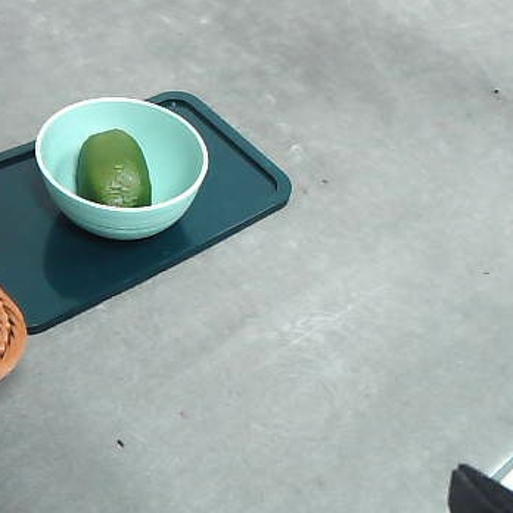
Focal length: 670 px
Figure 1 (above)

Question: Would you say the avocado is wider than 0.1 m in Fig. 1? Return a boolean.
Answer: False

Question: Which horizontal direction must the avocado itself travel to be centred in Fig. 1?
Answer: right

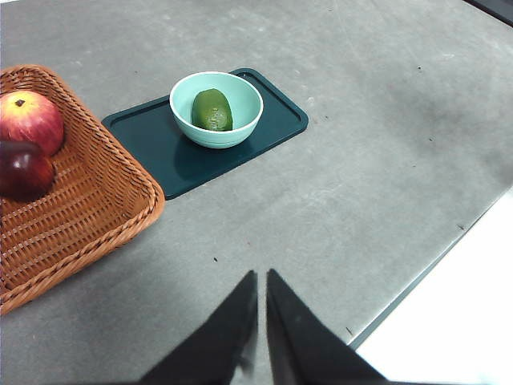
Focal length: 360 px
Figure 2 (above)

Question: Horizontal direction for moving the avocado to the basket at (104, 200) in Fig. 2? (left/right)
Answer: left

